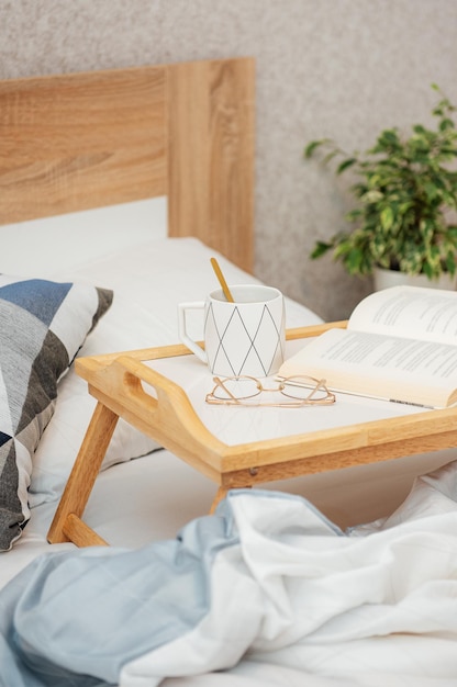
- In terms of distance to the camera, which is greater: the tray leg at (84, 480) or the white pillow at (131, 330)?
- The white pillow.
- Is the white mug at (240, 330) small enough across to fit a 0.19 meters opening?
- Yep.
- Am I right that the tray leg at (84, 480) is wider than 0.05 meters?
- Nope.
